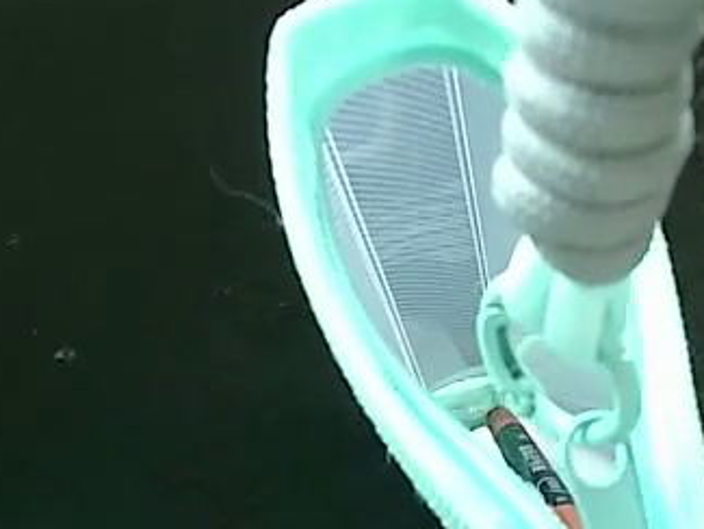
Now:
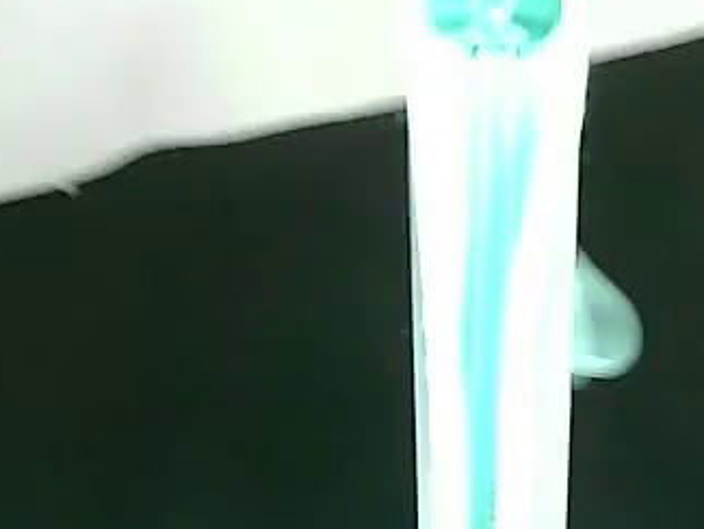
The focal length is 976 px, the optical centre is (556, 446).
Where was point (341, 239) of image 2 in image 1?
out of view
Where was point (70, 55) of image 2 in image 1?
out of view
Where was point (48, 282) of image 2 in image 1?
out of view
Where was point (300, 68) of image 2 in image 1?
out of view
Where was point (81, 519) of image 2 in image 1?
out of view
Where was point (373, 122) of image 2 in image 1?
out of view
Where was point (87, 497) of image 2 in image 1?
out of view
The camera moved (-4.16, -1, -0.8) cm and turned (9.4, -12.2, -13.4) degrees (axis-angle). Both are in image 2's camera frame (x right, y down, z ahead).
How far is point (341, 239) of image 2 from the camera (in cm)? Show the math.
In image 1: out of view, so can't triangulate
Depth by eye ≈ 46.9 cm
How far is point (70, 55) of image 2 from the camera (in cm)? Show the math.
In image 1: out of view, so can't triangulate
Depth by eye ≈ 45.4 cm
